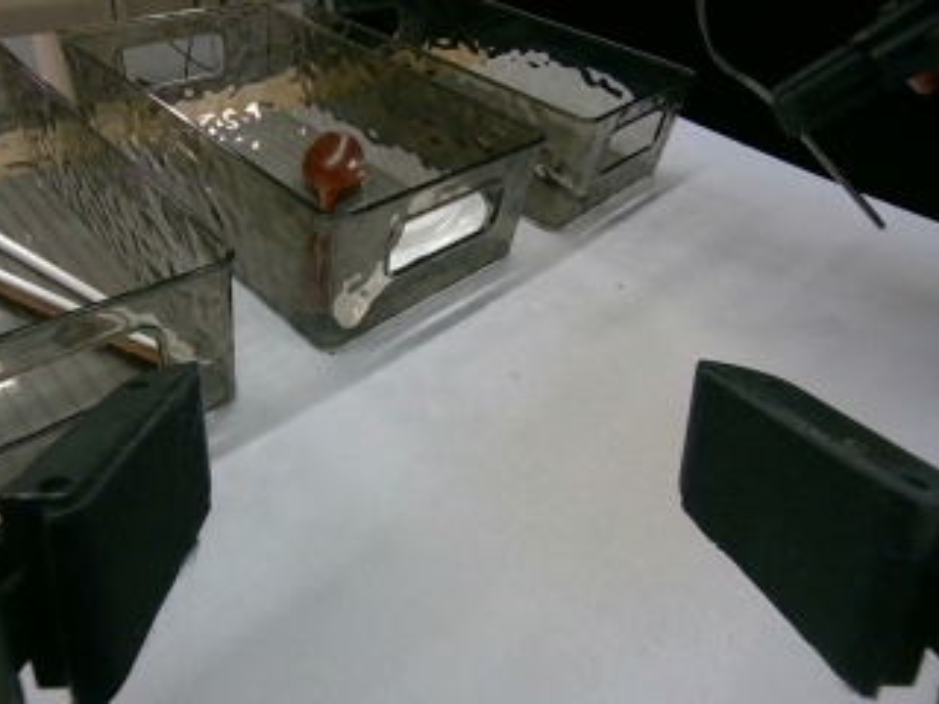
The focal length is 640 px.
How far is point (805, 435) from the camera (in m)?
0.072
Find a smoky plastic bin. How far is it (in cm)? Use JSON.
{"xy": [212, 89], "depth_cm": 47.0}
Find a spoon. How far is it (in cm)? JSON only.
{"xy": [333, 168], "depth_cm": 39.8}
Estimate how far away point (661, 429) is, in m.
0.300
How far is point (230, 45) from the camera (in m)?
0.462
